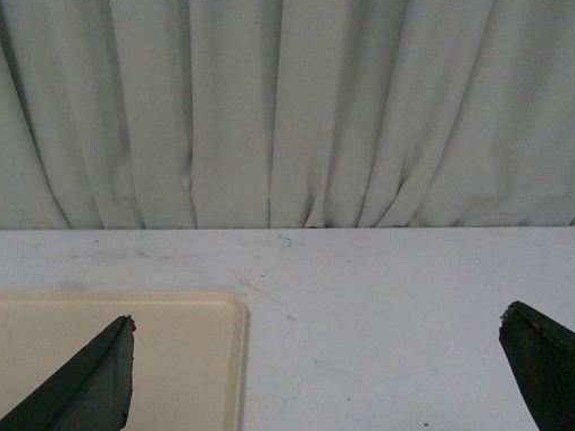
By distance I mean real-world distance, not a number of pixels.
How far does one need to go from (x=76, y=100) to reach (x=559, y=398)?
0.528 metres

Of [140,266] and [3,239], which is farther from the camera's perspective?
[3,239]

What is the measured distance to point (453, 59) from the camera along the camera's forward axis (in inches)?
19.14

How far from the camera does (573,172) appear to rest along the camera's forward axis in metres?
0.584

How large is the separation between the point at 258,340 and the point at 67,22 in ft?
1.239

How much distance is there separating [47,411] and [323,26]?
450 millimetres

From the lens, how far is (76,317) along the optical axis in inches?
18.60

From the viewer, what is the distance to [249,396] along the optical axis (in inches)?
15.52

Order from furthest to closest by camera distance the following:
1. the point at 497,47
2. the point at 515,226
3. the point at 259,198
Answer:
1. the point at 515,226
2. the point at 259,198
3. the point at 497,47

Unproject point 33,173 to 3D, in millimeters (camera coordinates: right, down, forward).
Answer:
(-330, -55, 568)

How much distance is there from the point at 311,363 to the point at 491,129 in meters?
0.343

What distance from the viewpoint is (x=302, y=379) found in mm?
414

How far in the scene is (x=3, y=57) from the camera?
0.483 m

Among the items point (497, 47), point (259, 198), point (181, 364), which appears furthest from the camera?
point (259, 198)

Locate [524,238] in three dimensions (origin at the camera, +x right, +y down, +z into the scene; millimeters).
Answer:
(320, 31, 628)

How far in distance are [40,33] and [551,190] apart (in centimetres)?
64.2

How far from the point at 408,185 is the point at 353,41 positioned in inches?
7.77

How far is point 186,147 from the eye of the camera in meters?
0.547

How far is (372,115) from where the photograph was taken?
539mm

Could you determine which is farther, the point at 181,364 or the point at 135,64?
the point at 135,64

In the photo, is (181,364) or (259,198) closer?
(181,364)

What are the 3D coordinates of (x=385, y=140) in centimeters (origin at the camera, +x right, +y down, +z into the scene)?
(11.6, -8.9, 54.5)

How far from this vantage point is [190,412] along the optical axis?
0.376 metres
